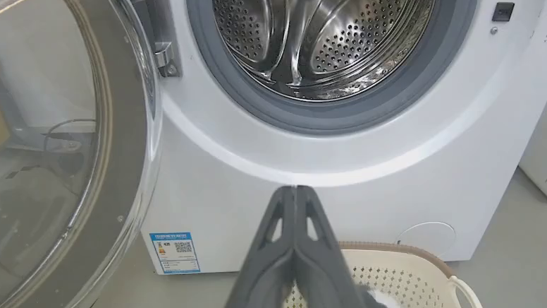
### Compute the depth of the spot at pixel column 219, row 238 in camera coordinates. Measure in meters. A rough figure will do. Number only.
0.59

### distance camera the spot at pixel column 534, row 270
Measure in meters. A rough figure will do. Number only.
0.64

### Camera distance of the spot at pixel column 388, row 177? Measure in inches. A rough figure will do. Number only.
20

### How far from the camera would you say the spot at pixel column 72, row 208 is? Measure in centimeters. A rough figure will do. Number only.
32

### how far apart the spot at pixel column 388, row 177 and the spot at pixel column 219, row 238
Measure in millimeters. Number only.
299

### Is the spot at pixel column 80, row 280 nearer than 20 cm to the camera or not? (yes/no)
no

